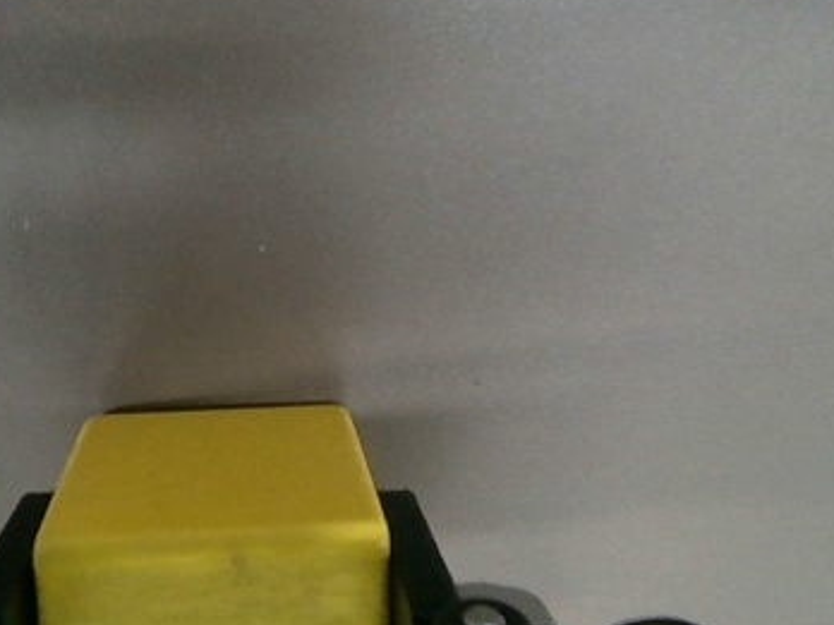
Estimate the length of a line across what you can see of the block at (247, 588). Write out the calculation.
Real span ≈ 4.8 cm
Edge pixels: (37, 596), (387, 584)
Apparent span = sqrt((387 - 37)^2 + (596 - 584)^2) = 350 px
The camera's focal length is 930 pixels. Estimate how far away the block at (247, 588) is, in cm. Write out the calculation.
Distance from the camera = focal length * real span / apparent span = 930 * 4.8 / 350 = 12.8 cm
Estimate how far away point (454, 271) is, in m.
0.166
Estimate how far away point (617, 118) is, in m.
0.159
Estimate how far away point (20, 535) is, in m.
0.141
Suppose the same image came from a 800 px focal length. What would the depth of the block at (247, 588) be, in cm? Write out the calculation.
Distance from the camera = focal length * real span / apparent span = 800 * 4.8 / 350 = 11.0 cm
